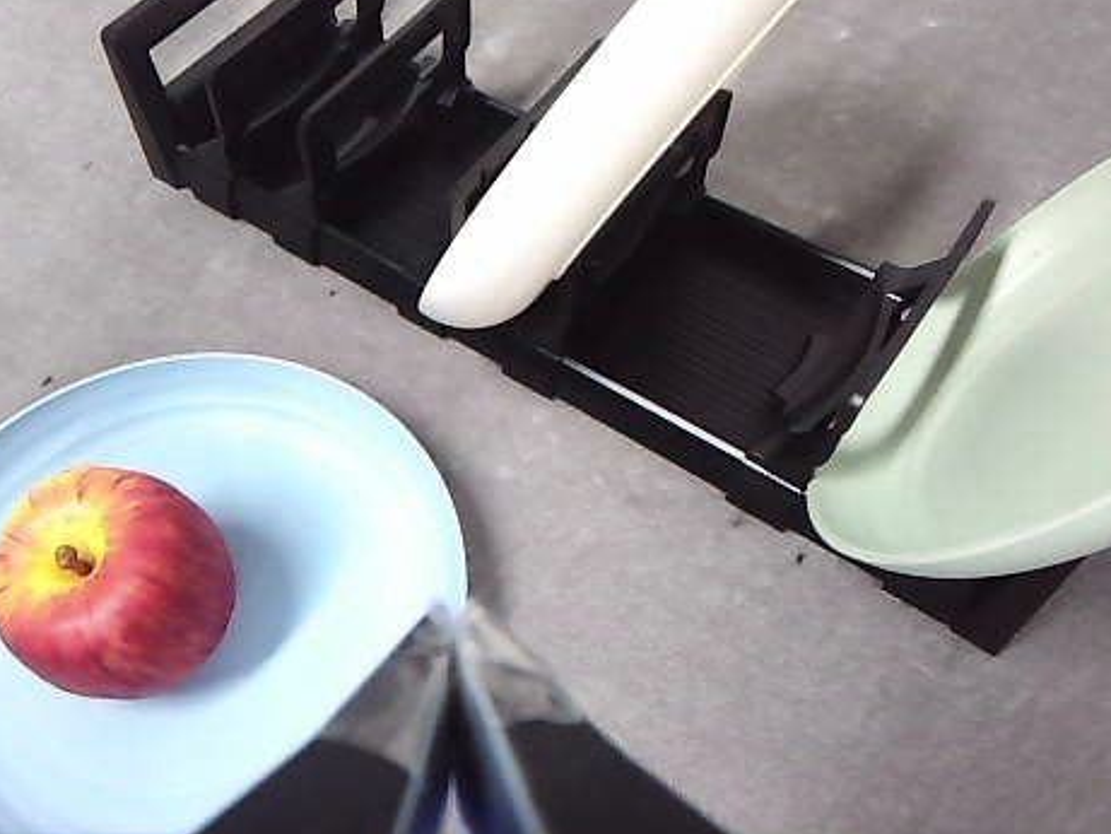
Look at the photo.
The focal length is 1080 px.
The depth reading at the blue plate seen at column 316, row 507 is 15.6 inches.
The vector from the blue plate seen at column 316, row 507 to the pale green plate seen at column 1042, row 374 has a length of 9.9 inches.
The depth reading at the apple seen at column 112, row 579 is 12.6 inches.
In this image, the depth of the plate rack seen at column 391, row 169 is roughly 19.4 inches.
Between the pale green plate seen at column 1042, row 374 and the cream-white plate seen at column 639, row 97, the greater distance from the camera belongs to the pale green plate.
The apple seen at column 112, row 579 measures 2.9 inches across.
